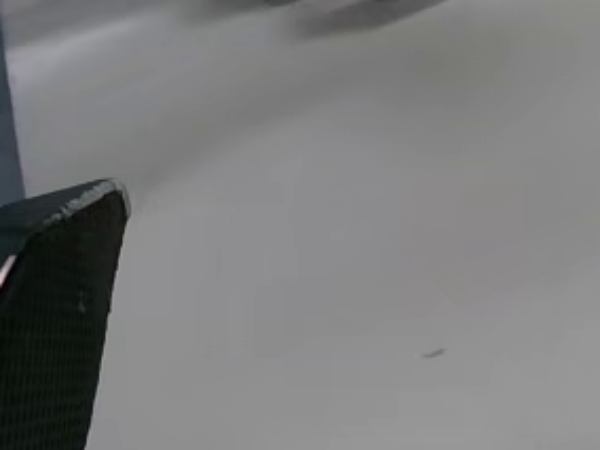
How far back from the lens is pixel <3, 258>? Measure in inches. 2.8 inches
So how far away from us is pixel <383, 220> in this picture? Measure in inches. 10.1 inches
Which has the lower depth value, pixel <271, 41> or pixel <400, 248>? Pixel <400, 248>
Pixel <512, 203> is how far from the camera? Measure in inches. 9.9 inches
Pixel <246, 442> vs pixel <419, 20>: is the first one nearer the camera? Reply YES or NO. YES
